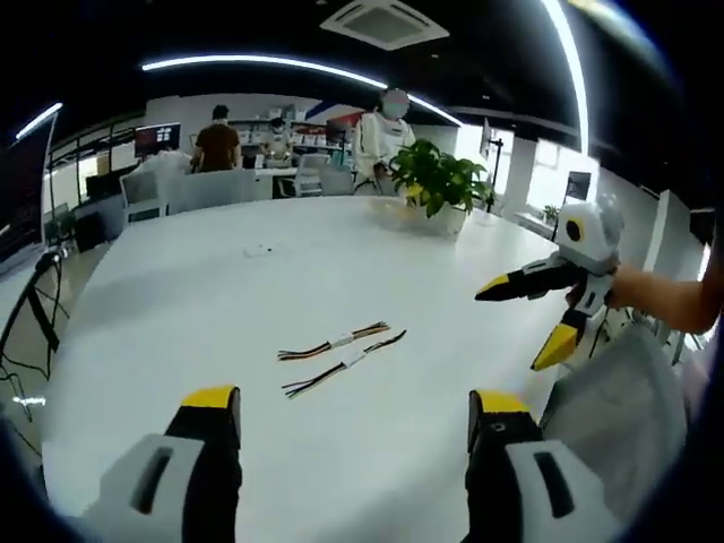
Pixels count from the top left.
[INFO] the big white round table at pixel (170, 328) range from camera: 264 mm
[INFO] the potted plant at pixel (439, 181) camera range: 694 mm
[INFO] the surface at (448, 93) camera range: 3611 mm
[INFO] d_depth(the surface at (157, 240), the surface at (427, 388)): 280 mm
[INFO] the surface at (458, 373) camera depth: 273 mm
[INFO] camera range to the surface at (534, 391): 238 mm
